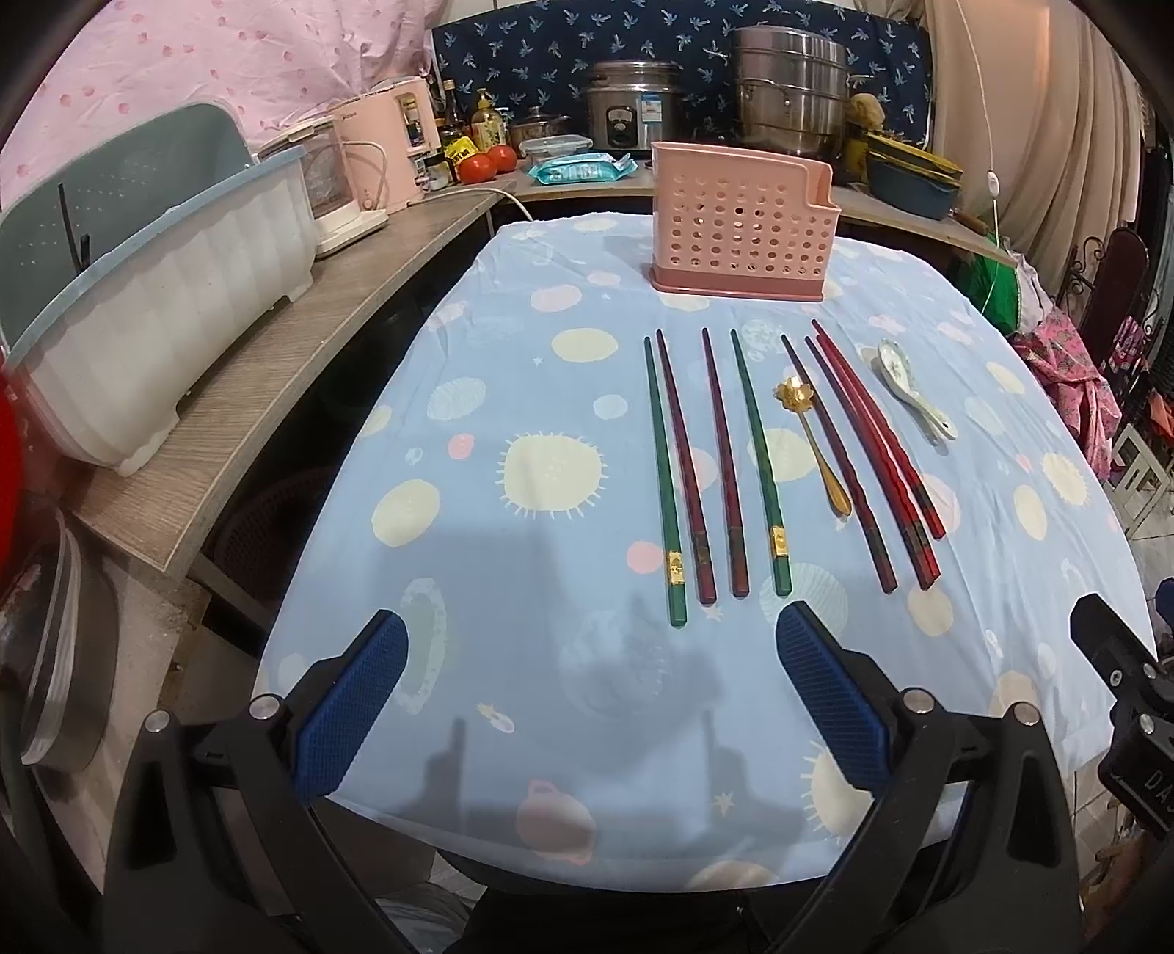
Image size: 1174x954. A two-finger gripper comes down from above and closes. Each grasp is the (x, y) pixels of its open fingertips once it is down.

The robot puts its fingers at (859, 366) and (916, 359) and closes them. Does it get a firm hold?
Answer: Yes

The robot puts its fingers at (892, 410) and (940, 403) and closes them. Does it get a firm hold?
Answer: Yes

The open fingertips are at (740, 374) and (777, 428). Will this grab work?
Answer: No

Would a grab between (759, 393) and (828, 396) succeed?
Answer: No

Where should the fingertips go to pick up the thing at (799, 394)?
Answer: [[773, 372], [819, 418]]

